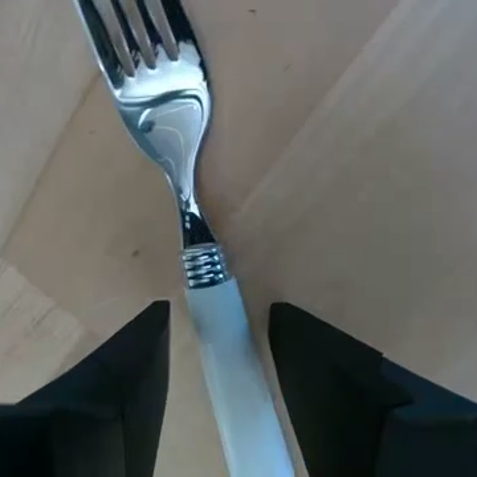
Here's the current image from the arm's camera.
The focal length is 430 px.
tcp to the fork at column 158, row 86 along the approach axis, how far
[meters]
approximately 0.007 meters
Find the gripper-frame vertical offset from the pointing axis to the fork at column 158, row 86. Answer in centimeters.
up: 5.5 centimeters
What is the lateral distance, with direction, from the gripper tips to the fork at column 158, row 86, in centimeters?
left: 1.5 centimeters
